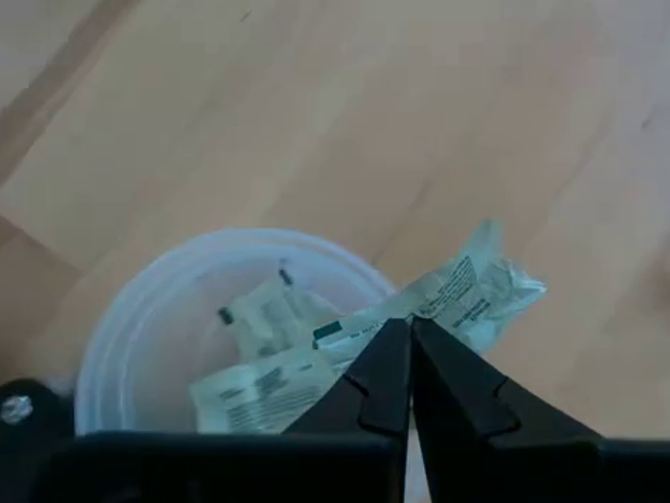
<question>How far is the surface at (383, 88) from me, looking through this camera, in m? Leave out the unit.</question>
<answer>0.196</answer>
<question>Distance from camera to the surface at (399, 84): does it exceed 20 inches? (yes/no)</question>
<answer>no</answer>
